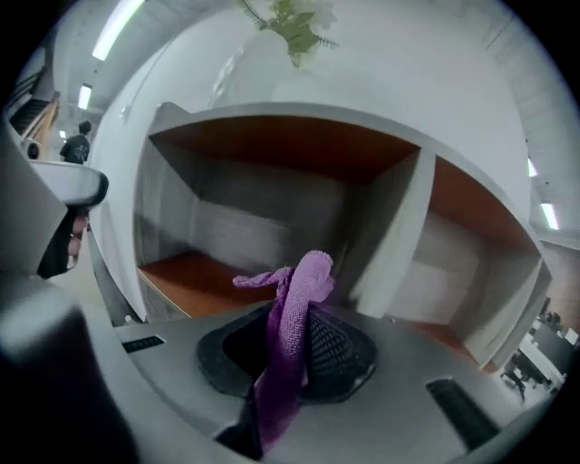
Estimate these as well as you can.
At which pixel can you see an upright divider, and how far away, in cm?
(394, 231), 7.9 cm
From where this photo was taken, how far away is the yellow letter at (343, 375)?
no yellow letter visible
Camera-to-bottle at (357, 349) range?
no bottle visible
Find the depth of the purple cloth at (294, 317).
7.6 cm
